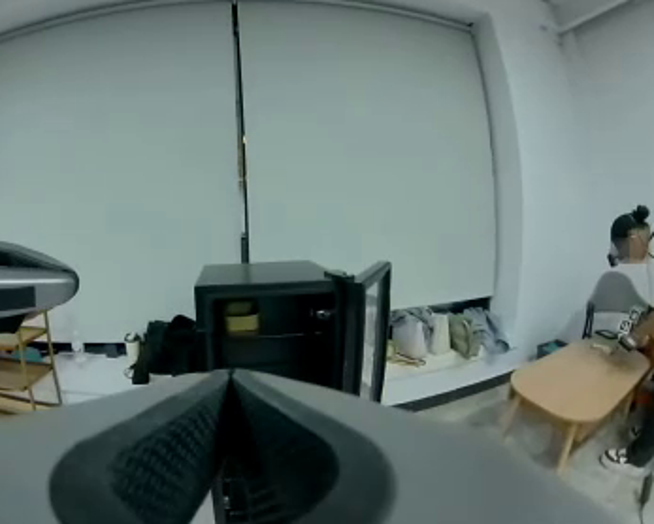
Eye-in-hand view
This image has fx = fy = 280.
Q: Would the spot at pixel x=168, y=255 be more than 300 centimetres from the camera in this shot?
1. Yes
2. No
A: 2.
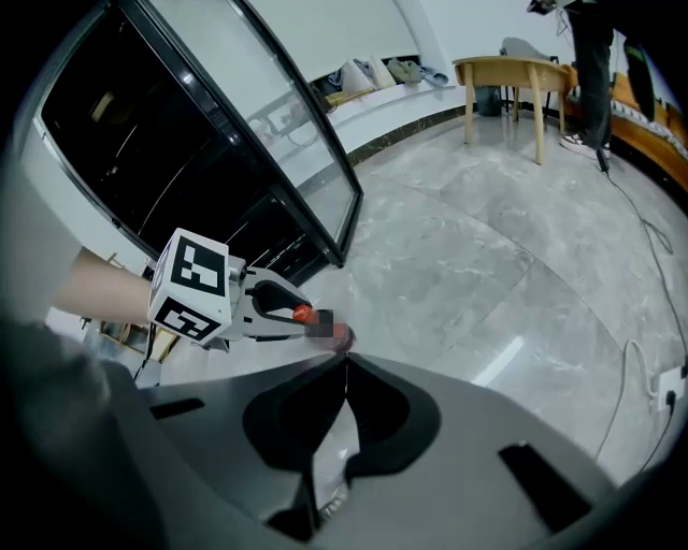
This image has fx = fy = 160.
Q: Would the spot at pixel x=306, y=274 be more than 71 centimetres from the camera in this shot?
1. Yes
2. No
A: 2.
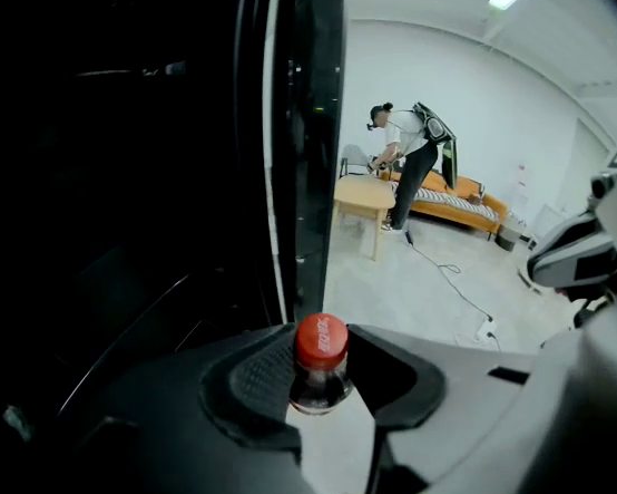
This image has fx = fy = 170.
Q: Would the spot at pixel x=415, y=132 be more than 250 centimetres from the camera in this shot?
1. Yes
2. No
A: 2.
